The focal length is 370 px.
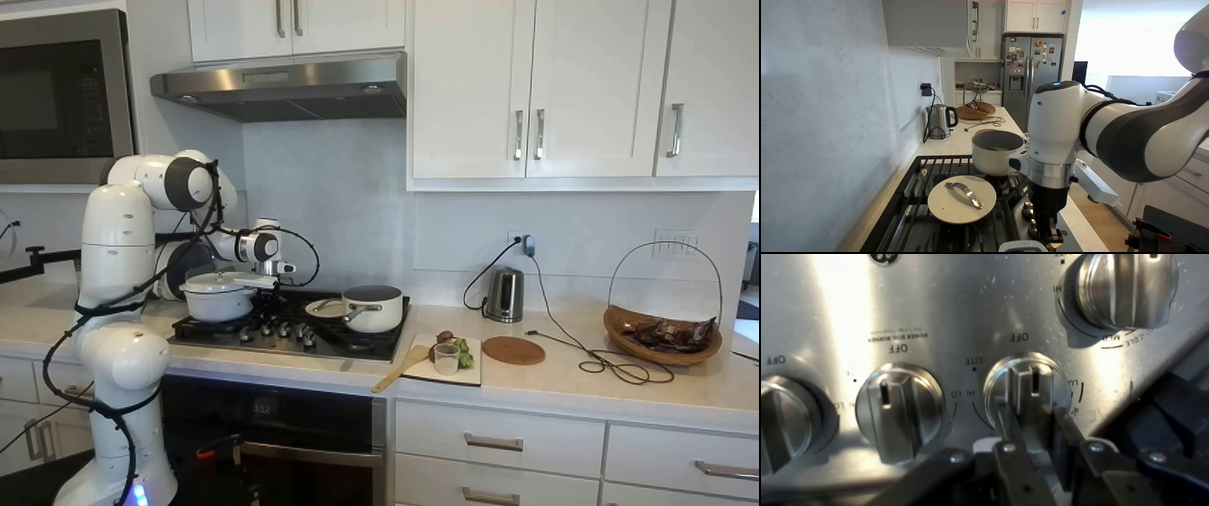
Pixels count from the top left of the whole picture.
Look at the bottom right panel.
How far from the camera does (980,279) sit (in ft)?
0.58

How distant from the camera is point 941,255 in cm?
17.4

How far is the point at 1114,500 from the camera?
0.09 meters

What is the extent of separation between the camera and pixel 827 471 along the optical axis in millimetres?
198

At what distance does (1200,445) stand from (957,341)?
0.12 metres

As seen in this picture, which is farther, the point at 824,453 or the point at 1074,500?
the point at 824,453

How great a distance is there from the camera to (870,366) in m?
0.18

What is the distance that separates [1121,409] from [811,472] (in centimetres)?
17.4

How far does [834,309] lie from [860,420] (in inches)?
2.17

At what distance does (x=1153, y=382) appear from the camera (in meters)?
0.20

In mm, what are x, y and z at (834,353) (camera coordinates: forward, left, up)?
(180, 75, 13)

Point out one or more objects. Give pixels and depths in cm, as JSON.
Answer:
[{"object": "cooktop", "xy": [950, 271], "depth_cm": 17.6}]

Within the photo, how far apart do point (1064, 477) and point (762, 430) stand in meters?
0.13

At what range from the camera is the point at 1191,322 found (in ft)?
0.64

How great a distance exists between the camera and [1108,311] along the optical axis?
0.17m

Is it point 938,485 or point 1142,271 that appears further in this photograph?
point 1142,271

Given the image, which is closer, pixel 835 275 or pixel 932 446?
pixel 835 275

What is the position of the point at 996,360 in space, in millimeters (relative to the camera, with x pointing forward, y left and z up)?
(190, -6, 10)
